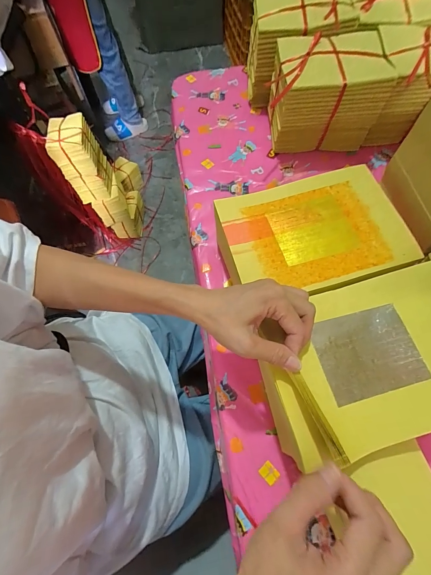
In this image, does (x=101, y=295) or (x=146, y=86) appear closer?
(x=101, y=295)

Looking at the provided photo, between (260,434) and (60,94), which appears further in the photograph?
(60,94)

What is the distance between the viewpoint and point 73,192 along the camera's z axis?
108.5 cm

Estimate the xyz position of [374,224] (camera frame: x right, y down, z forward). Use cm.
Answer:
(21.0, -8.3, 37.3)

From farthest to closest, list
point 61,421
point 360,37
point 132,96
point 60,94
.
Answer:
point 132,96 > point 60,94 > point 360,37 > point 61,421

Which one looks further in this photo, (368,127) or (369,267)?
(368,127)

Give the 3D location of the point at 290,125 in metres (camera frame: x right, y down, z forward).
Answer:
(0.126, -0.272, 0.472)

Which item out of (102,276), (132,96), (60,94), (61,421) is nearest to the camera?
(61,421)

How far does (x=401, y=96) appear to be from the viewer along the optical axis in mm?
445

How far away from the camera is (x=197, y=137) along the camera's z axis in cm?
55.0

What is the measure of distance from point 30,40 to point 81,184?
0.592m

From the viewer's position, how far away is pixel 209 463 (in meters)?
0.480

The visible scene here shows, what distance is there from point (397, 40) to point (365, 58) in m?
0.094

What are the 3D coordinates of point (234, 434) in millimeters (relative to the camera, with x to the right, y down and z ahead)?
(24, 185, 356)

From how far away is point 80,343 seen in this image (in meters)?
0.445

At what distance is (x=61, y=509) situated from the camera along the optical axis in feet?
0.737

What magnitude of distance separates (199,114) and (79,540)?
0.658 meters

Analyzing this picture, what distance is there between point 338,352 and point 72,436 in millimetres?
282

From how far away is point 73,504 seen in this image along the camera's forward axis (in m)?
0.236

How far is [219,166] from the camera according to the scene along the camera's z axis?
0.523 meters

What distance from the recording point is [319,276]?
0.350 meters

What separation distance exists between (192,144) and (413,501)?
61.0 centimetres

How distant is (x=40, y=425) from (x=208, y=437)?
0.338 metres
